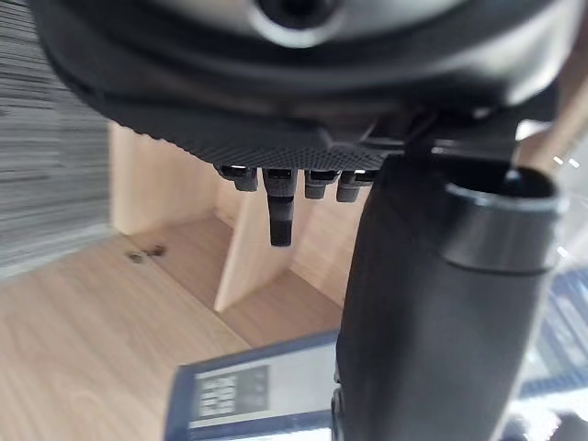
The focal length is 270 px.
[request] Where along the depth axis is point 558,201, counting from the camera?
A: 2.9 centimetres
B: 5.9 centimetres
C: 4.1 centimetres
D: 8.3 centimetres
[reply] C
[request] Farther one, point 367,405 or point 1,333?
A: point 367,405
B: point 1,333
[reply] B
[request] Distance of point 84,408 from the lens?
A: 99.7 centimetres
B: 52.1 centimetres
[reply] B
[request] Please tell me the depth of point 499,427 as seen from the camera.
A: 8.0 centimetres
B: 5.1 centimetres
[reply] B
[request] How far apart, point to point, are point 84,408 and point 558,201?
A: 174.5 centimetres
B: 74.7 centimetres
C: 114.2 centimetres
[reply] B
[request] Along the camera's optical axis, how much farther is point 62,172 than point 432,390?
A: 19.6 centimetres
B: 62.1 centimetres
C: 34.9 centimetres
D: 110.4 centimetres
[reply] B
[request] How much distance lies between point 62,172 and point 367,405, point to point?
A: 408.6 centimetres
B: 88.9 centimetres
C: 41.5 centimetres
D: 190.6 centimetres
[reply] B
